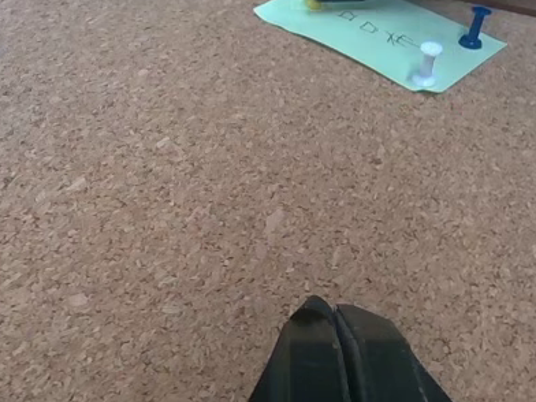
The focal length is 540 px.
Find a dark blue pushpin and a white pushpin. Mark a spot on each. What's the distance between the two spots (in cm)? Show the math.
Dark blue pushpin: at (469, 40), depth ~ 18.2 cm
White pushpin: at (432, 49), depth ~ 15.9 cm
Offset across the image ~ 2.3 cm
Depth offset = 18.2 - 15.9 = 2.3 cm
Straight-line distance = sqrt(offset across the image**2 + depth offset**2) = sqrt(2.3**2 + 2.3**2) = 3.3 cm
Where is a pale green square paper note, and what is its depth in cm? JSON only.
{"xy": [380, 32], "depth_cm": 18.6}
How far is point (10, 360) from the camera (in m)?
0.10
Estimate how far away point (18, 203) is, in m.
0.12
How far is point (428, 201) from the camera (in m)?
0.13
